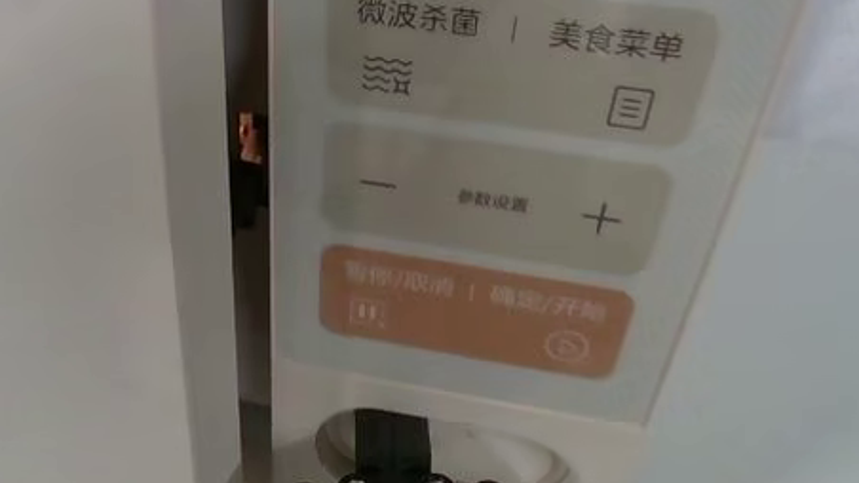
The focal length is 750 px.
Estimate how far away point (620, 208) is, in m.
0.125
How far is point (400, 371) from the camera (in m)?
0.155
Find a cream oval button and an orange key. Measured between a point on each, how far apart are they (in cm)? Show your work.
Cream oval button: pixel (534, 474), depth ≈ 16.4 cm
Orange key: pixel (468, 310), depth ≈ 14.3 cm
Offset across the image ≈ 4.4 cm
Depth offset = 16.4 - 14.3 = 2.1 cm
Distance = sqrt(offset across the image^2 + depth offset^2) = sqrt(4.4^2 + 2.1^2) = 4.9 cm
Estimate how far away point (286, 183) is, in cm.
13.7
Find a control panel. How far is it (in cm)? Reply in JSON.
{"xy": [508, 38], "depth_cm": 11.4}
